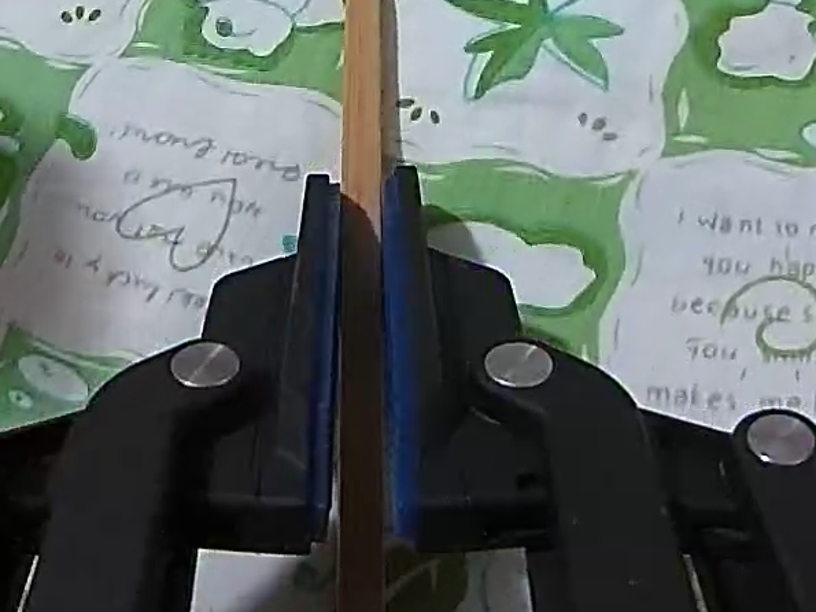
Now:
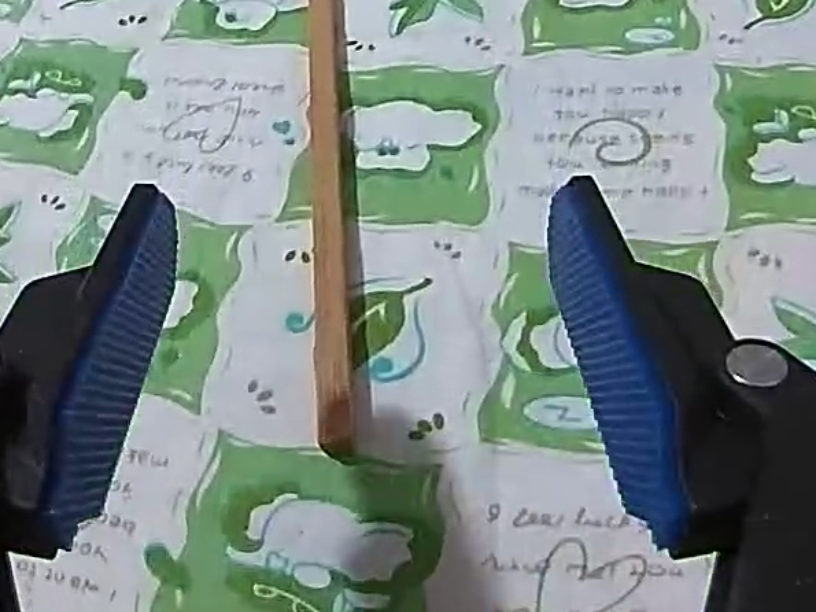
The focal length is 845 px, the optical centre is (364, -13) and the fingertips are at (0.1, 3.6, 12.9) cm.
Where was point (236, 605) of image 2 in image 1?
out of view
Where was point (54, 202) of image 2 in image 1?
out of view
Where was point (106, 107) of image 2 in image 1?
[35, 165]
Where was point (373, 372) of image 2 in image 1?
out of view
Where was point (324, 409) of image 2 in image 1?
out of view
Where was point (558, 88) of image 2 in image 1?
[711, 219]
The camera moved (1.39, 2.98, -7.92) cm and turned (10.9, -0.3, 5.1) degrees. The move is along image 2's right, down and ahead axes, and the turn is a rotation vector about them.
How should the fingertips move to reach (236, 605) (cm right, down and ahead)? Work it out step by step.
Match in image 1: out of view, so can't triangulate
Depth by eye ≈ 11.2 cm
Right of the camera ≈ -2.1 cm
Down from the camera ≈ 10.3 cm
Offset = (right, down, depth) - fingertips = (-2.1, 10.3, 11.2) - (0.1, 3.6, 12.9) = (-2.2, 6.7, -1.7) cm
Would the fingertips close on that exact spot? no
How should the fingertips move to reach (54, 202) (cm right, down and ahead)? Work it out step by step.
Match in image 1: out of view, so can't triangulate
Depth by eye ≈ 18.4 cm
Right of the camera ≈ -7.3 cm
Down from the camera ≈ 5.0 cm
Offset = (right, down, depth) - fingertips = (-7.3, 5.0, 18.4) - (0.1, 3.6, 12.9) = (-7.4, 1.4, 5.5) cm
Would the fingertips close on that exact spot? no
